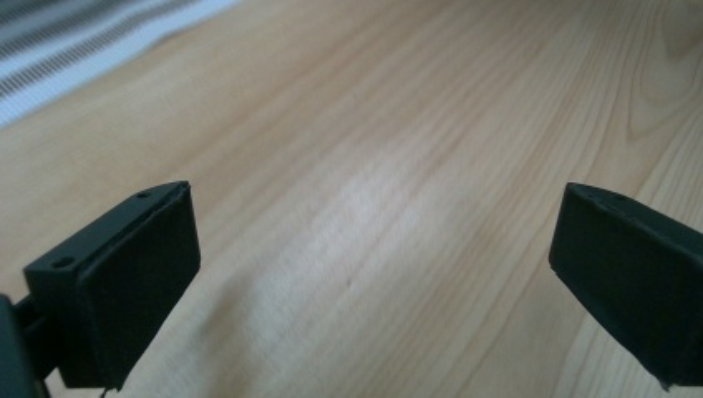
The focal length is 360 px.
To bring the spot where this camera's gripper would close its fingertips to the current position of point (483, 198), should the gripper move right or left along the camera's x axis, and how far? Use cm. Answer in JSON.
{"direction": "right", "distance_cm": 4.2}

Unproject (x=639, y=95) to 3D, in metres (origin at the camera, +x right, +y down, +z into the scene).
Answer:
(0.143, -0.052, 0.177)

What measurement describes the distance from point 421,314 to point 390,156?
0.06 m

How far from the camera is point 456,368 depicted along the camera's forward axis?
0.364 feet

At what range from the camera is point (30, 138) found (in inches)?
5.48

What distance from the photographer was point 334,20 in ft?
0.62

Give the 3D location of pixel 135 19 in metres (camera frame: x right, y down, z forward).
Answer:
(-0.108, -0.090, 0.178)

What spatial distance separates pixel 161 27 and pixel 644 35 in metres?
0.26

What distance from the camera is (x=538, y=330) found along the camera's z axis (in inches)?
4.67

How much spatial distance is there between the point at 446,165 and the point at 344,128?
0.149ft

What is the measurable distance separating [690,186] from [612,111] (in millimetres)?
45

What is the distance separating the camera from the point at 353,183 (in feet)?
0.46

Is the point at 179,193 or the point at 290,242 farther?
the point at 290,242

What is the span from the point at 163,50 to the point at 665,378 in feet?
0.67

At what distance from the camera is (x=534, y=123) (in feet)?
0.53

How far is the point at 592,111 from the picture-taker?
0.554ft

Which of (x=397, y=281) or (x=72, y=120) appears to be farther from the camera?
(x=72, y=120)

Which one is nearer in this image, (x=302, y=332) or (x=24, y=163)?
(x=302, y=332)

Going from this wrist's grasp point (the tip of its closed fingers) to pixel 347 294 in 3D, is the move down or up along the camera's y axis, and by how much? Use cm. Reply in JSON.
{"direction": "down", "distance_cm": 2.9}

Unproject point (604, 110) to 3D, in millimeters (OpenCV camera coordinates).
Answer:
(120, -42, 170)

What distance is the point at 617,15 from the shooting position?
0.21m

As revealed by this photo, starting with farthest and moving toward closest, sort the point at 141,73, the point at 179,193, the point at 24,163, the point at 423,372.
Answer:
the point at 141,73, the point at 24,163, the point at 423,372, the point at 179,193

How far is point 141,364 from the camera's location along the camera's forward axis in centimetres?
10.4

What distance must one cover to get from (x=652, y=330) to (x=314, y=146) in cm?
11.7

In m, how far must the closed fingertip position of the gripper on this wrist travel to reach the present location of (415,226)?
0.03

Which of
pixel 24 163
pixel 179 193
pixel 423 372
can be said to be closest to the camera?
pixel 179 193

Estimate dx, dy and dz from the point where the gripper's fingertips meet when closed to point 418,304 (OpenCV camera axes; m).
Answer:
(0.012, 0.033, 0.008)
